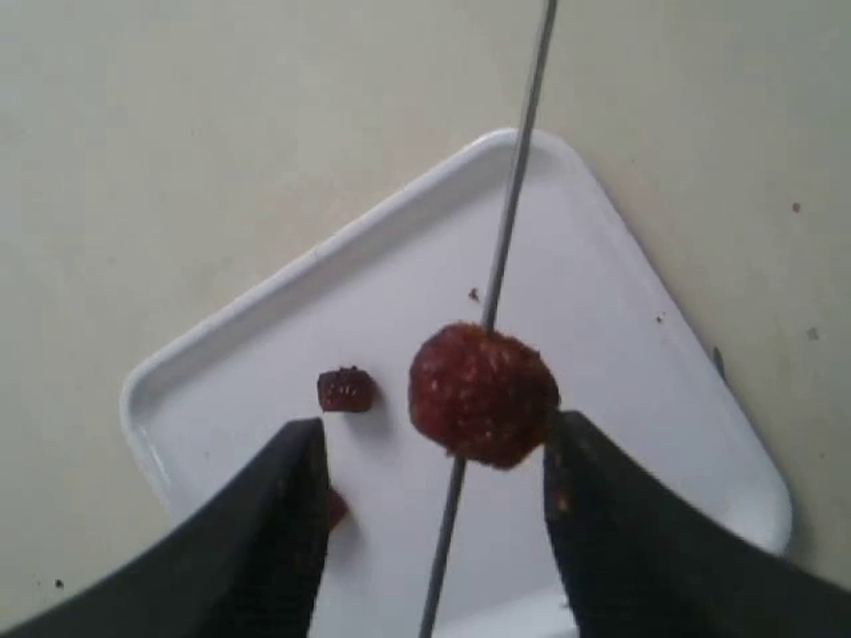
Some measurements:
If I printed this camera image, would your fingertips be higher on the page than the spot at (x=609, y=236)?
no

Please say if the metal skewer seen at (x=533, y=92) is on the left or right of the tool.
right

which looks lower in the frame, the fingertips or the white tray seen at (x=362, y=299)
the fingertips

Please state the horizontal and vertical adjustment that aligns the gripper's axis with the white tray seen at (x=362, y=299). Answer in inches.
1.1 in left, then 1.4 in down

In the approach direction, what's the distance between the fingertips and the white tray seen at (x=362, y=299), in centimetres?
17.0 cm

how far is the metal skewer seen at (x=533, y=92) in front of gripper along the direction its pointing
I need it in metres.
0.167 m

